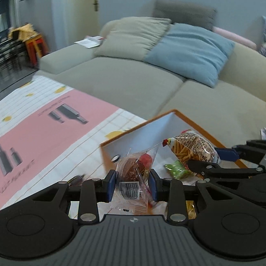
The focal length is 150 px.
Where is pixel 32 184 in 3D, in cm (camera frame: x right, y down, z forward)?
(-26.5, 13.5, 32.3)

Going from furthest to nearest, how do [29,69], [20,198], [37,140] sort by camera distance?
[29,69], [37,140], [20,198]

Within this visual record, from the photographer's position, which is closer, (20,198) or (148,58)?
(20,198)

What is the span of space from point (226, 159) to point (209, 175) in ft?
0.20

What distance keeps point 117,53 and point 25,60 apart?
3.01 m

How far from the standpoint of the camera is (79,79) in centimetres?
73.5

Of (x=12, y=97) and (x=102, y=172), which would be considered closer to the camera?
(x=102, y=172)

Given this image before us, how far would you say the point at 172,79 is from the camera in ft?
2.37

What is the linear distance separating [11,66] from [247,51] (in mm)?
4272

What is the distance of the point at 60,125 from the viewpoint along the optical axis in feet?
1.59

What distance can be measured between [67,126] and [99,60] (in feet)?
2.14

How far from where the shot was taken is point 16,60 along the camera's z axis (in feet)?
8.05

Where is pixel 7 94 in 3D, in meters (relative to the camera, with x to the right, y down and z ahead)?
(-1.838, -0.583, 1.628)

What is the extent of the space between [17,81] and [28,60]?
0.76 m

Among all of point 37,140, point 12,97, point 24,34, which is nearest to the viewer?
point 37,140

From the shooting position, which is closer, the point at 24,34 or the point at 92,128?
the point at 92,128

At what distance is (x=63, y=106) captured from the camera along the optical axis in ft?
1.84

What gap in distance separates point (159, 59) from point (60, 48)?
6.888 ft

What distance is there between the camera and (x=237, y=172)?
0.381ft

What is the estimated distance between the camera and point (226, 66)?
0.76 metres

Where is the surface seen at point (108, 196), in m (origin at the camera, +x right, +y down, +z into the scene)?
(-0.017, 0.043, 0.097)

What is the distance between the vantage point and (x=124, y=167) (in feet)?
0.46

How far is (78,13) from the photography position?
6.249 ft
